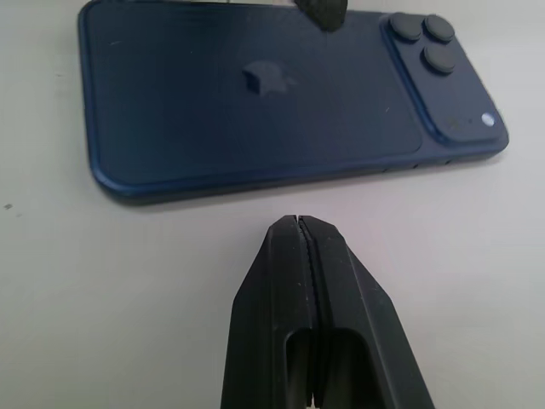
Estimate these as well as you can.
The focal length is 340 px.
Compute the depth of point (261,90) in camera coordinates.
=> about 12.1 centimeters
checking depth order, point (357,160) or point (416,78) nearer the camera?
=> point (357,160)
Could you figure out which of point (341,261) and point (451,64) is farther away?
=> point (451,64)
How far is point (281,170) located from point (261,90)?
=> about 3.2 centimeters
